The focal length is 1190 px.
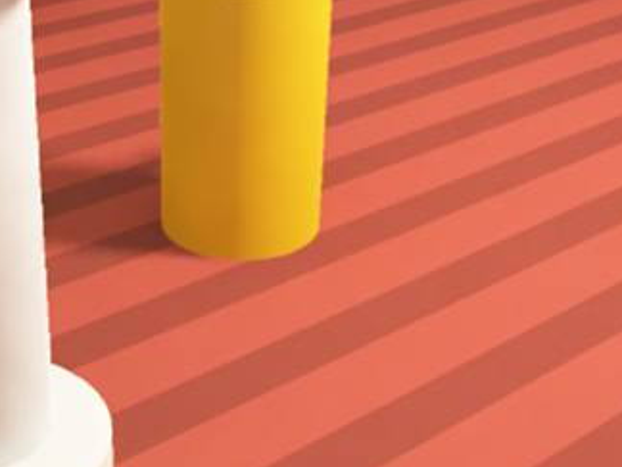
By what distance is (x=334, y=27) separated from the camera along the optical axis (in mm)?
748

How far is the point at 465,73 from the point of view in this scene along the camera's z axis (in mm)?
686

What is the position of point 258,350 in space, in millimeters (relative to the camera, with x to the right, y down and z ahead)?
(-19, 42, 431)

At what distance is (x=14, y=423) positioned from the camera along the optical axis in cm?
31.1

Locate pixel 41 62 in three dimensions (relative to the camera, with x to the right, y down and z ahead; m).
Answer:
(-0.155, -0.098, 0.674)

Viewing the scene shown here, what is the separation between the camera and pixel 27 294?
0.299 metres

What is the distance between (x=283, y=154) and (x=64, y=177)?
128mm

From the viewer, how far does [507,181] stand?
56.4cm

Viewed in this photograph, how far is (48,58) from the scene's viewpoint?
26.78 inches

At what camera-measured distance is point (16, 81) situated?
0.895 feet

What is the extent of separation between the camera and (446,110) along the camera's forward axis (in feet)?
2.088

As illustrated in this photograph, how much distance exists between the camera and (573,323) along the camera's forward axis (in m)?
0.458

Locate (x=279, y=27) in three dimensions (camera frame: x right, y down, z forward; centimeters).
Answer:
(-1.2, -7.7, 44.3)
